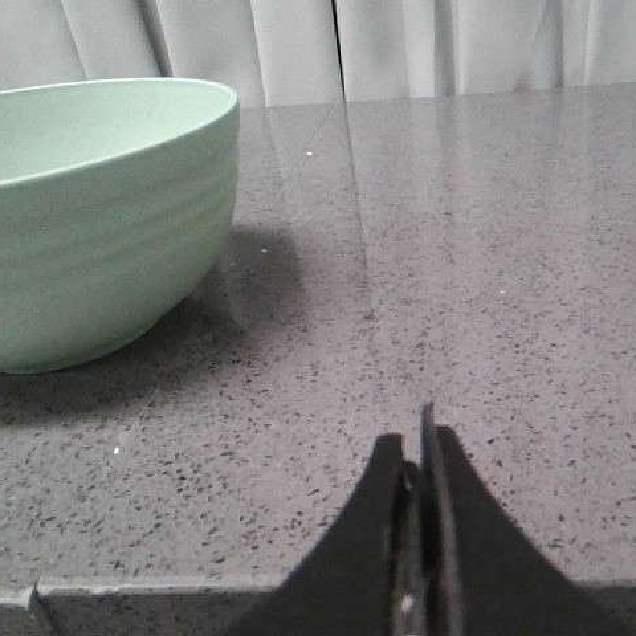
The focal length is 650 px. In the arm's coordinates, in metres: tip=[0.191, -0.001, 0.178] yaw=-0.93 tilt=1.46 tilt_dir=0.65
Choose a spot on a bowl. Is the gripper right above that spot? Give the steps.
Bowl: at (110, 172)
Spot straight below the gripper: below the image
Offset right in the image ≈ -0.098 m
Offset up in the image ≈ 0.123 m
Image right, in the arm's axes = (cos(yaw), sin(yaw)) = (cos(-0.93), sin(-0.93)) = (0.598, -0.802)
Image up, in the arm's axes = (-sin(yaw), cos(yaw)) = (0.802, 0.598)
Move = offset right * image right + offset up * image up = -0.098 * (0.598, -0.802) + 0.123 * (0.802, 0.598) = (0.040, 0.152) m
New position = tip + move = (0.191, -0.001) + (0.040, 0.152) = (0.231, 0.151) m
Distance to move = sqrt(0.040^2 + 0.152^2) = 0.157 m
Lined up (within 0.02 m)? 0.157 >= 0.02, so no
